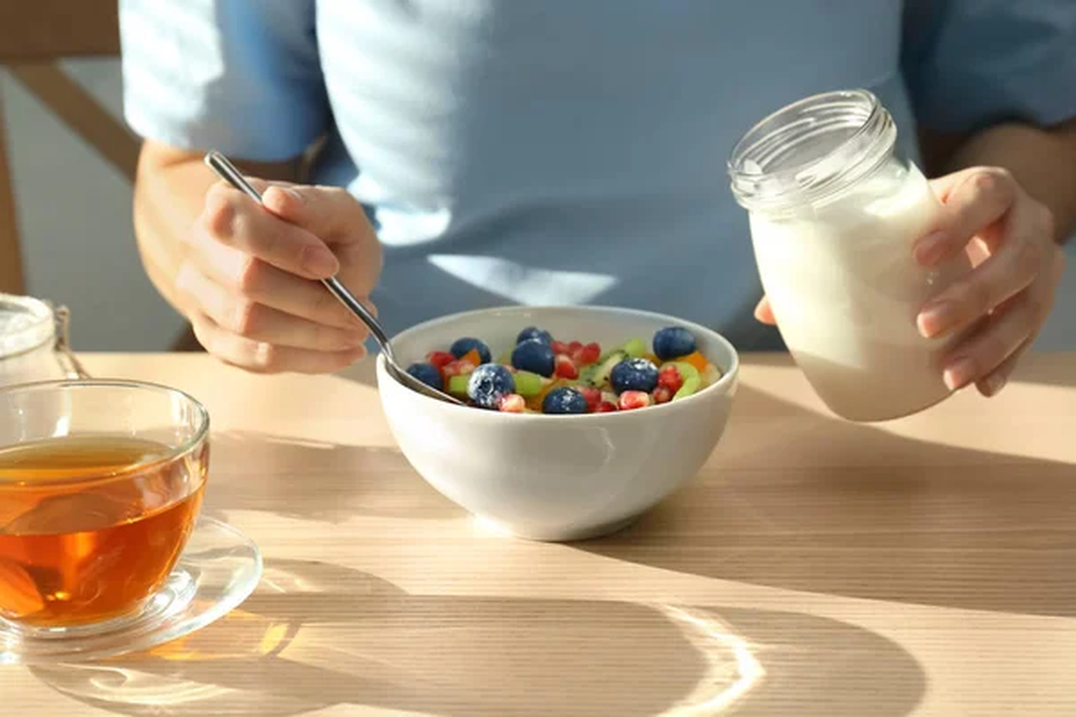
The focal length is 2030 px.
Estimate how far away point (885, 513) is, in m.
0.80
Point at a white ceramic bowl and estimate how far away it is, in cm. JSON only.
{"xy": [556, 447], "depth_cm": 74.3}
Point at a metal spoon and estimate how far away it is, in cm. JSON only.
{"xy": [336, 289], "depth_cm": 84.1}
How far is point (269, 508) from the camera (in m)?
0.81
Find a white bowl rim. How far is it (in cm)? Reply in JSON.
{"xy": [542, 416], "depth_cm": 74.0}
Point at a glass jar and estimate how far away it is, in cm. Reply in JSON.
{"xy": [847, 251], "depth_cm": 81.0}
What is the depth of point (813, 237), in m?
0.81
